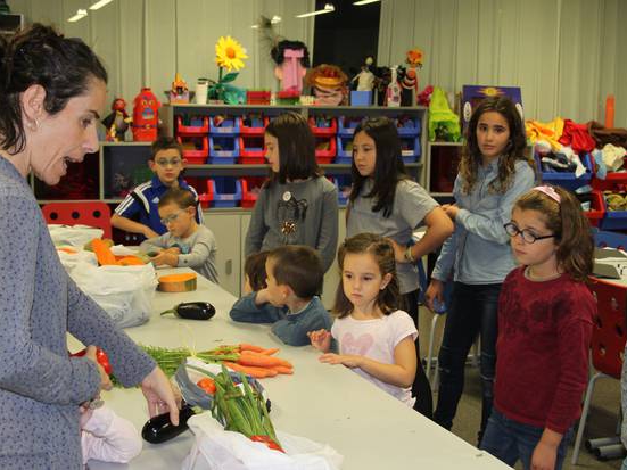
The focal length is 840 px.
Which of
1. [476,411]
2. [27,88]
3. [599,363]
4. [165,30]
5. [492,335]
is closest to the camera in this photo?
[27,88]

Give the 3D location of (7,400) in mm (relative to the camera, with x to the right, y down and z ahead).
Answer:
(-422, 227, 1147)

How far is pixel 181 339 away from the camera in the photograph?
240cm

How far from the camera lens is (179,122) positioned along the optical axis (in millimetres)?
5991

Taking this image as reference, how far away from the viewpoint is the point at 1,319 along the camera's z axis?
105 cm

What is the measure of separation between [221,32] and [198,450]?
5.47 meters

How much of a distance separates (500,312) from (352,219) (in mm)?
1016

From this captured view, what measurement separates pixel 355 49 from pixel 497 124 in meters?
4.21

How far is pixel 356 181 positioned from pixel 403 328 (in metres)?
1.07

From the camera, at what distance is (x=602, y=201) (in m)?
6.51

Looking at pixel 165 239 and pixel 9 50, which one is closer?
pixel 9 50

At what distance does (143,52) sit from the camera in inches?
250

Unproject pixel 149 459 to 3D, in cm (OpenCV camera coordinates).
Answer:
(-31, 42, 156)

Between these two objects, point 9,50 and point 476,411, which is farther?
point 476,411

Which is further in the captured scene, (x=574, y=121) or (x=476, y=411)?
(x=574, y=121)

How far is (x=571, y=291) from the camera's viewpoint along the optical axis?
214 cm

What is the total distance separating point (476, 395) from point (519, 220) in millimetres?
2108

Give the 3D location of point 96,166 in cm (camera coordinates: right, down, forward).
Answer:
(-156, -49, 598)

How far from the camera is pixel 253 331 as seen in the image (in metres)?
2.50

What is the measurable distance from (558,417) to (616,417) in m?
2.12

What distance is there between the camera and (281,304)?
2538 mm

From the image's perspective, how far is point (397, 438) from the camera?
163 centimetres

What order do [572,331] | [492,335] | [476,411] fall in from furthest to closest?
[476,411], [492,335], [572,331]
